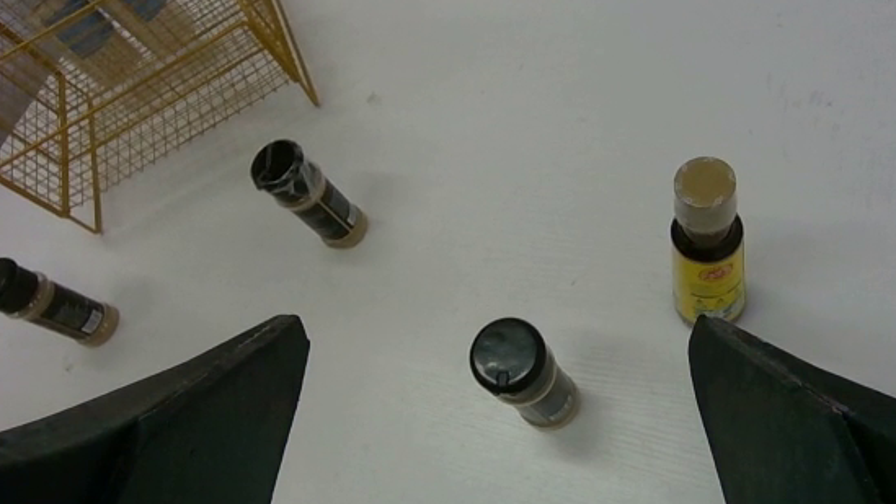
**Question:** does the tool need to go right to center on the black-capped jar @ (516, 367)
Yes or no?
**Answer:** Yes.

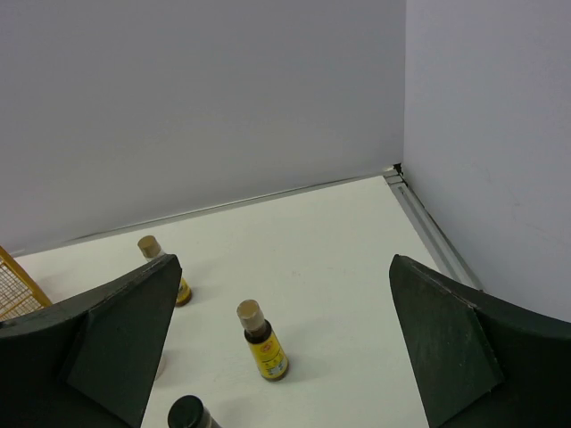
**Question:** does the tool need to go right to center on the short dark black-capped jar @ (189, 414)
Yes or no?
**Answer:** No.

